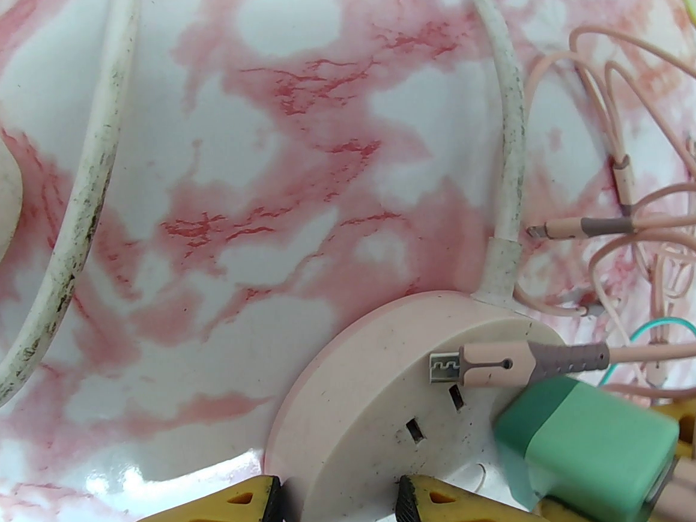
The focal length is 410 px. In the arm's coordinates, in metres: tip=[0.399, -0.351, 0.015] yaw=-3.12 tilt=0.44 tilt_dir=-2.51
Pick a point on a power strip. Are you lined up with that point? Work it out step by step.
Power strip: at (361, 420)
Going straight down, the gripper lands at: (316, 479)
Error right in the image ~ 0.005 m
Error up in the image ~ 0.022 m
Image right, in the arm's axes = (cos(yaw), sin(yaw)) = (cos(-3.12), sin(-3.12)) = (-1.000, -0.022)
Image up, in the arm's axes = (-sin(yaw), cos(yaw)) = (0.022, -1.000)
Move = error right * image right + error up * image up = 0.005 * (-1.000, -0.022) + 0.022 * (0.022, -1.000) = (-0.005, -0.022) m
Target = tip + move = (0.399, -0.351) + (-0.005, -0.022) = (0.394, -0.373) m
Distance to move = sqrt((-0.005)**2 + (-0.022)**2) = 0.023 m
Lined up (within 0.02 m)? 0.023 >= 0.02, so no
